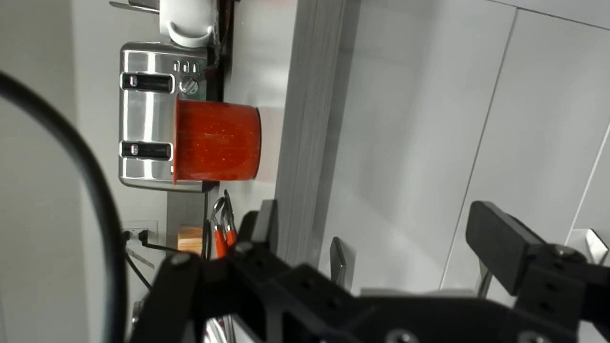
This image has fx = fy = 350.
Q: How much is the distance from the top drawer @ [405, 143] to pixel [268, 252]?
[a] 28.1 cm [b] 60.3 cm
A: a
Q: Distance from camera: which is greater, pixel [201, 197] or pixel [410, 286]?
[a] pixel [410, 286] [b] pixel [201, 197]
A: b
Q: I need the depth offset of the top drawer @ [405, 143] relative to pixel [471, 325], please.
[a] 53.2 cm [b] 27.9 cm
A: b
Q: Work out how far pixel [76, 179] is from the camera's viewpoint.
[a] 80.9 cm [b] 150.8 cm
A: a
